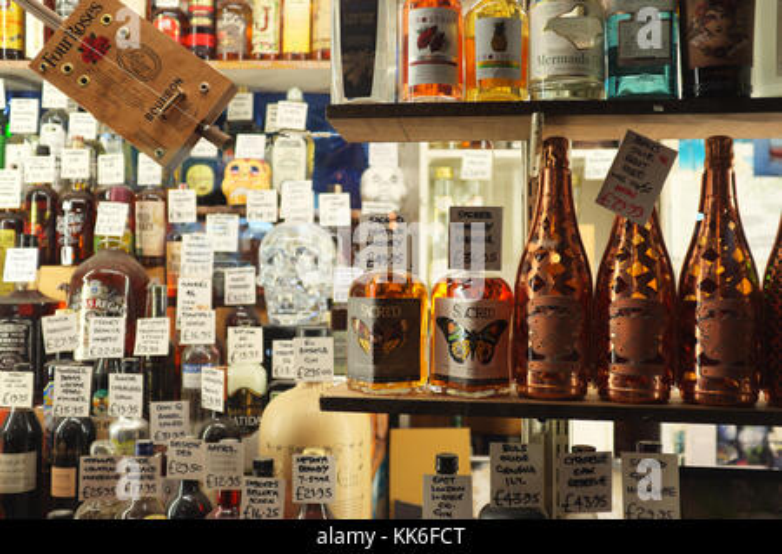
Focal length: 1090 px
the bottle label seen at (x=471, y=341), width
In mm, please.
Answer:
Probably around 87 millimetres.
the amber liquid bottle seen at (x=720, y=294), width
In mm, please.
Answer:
Probably around 89 millimetres.
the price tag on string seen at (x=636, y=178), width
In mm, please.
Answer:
Probably around 62 millimetres.
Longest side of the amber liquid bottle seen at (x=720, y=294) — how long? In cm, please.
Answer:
I'd put the amber liquid bottle seen at (x=720, y=294) at 31.1 centimetres.
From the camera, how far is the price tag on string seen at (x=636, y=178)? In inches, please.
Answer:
The price tag on string seen at (x=636, y=178) sits about 50.8 inches away.
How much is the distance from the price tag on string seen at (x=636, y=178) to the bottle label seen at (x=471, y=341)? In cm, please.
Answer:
It comes to 27.5 centimetres.
